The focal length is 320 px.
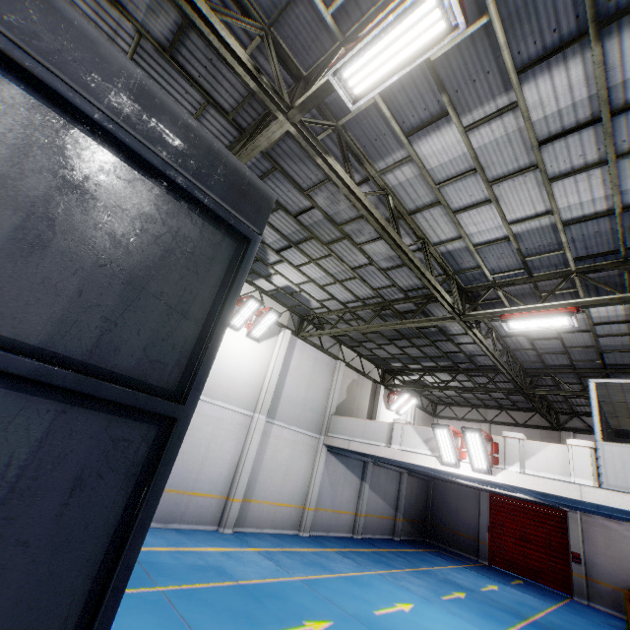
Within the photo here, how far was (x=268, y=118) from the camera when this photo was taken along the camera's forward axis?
6.44m

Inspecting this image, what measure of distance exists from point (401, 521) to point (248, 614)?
15.5m

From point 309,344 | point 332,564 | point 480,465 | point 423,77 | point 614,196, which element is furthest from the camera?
point 309,344

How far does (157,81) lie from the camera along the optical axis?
647 centimetres

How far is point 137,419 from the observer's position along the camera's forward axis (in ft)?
4.45

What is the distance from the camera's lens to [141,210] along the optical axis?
4.84ft

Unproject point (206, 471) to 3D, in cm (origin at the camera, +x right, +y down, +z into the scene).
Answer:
(-386, 553, 1117)

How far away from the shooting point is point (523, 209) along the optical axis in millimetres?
7105

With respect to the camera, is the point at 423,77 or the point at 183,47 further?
the point at 183,47

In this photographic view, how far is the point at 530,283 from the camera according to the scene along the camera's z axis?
903 centimetres

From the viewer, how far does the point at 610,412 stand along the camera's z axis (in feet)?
37.6

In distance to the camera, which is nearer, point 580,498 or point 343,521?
point 580,498

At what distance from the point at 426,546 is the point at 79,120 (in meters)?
24.1

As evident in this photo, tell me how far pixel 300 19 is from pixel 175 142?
513 centimetres

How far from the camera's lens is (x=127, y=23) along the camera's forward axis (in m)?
5.63

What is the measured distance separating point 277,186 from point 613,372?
14.9 meters

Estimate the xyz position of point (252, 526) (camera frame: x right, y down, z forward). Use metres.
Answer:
(-2.42, 8.17, 12.19)

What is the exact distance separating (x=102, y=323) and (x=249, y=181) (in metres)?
1.12

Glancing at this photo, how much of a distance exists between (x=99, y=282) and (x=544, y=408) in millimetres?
21321

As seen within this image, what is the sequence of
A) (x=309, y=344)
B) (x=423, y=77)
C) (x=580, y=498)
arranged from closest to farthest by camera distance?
1. (x=423, y=77)
2. (x=580, y=498)
3. (x=309, y=344)

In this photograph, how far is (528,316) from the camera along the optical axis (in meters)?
8.35

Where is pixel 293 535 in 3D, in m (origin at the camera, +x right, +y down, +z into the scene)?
(-0.89, 9.29, 13.24)

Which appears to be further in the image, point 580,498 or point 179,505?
point 179,505
